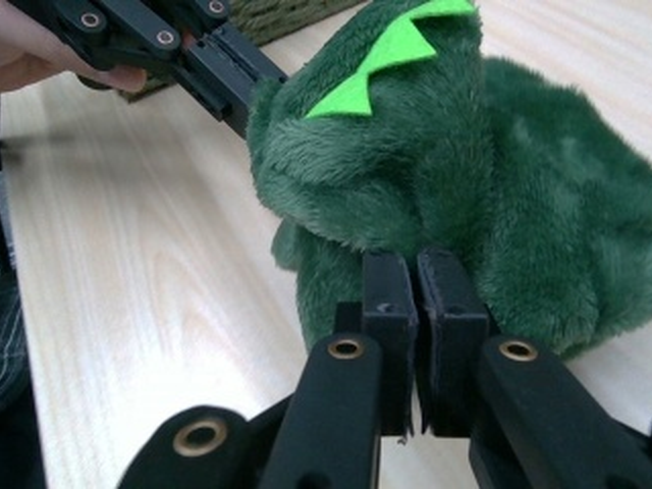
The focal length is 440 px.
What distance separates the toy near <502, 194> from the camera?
It's about 127 mm away.

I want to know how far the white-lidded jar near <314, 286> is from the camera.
I can't spot any white-lidded jar.

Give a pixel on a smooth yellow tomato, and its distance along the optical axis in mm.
I don't see the smooth yellow tomato anywhere in the frame.

